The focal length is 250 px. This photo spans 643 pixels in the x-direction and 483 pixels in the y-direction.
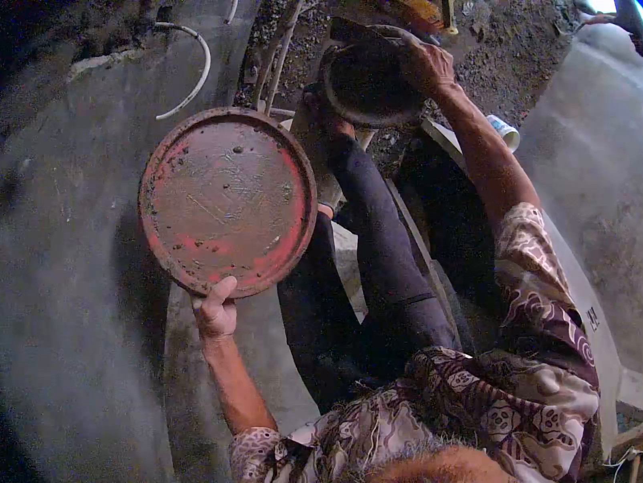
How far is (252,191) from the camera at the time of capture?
0.391 m

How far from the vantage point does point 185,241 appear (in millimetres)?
322

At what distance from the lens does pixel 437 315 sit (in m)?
0.386

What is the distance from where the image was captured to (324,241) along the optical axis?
20.81 inches

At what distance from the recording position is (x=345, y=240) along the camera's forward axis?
0.493 metres

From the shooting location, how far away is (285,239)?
427 millimetres

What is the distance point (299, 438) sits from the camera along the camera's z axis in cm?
22.9
